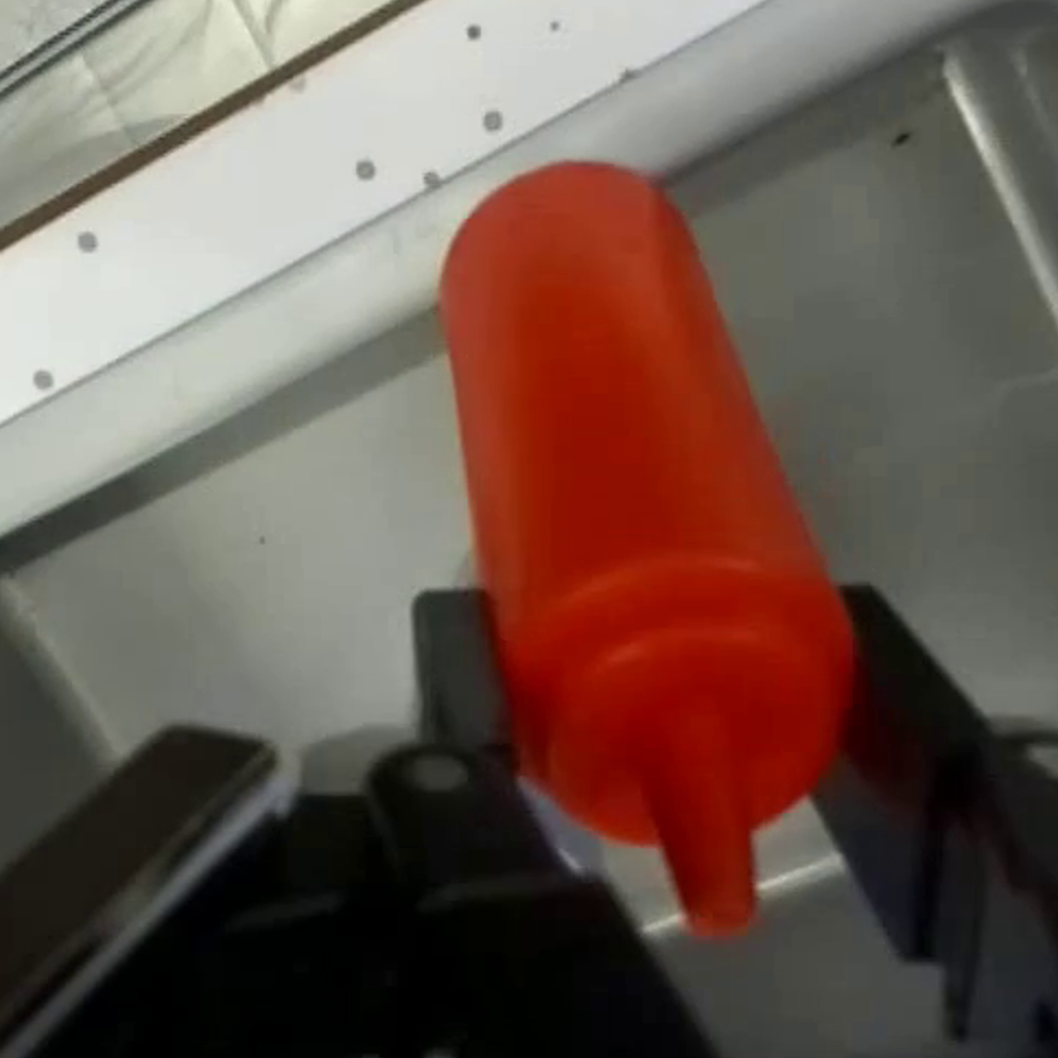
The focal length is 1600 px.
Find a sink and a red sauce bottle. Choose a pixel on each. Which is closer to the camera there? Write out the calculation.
Sink: at (934, 363), depth ≈ 28.9 cm
Red sauce bottle: at (608, 409), depth ≈ 16.8 cm
Depths: 16.8 < 28.9
Closer to the camera: red sauce bottle
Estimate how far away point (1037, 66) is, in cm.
23.8
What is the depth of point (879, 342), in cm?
28.9
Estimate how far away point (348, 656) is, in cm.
32.8
